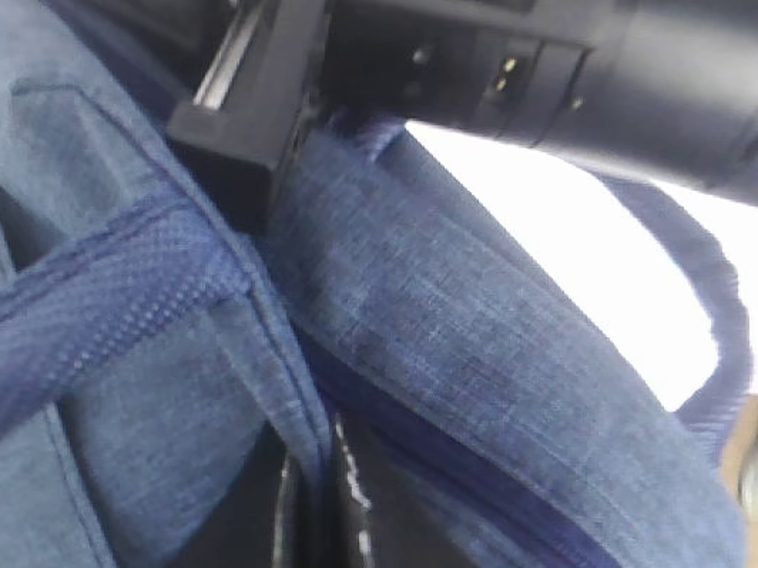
lateral delta fingertips to the zipper @ x=462, y=473
=> 0.024 m to the right
What vertical jog, in the gripper's own frame, puts the fingertips in line with the zipper @ x=462, y=473?
=> 0.004 m up
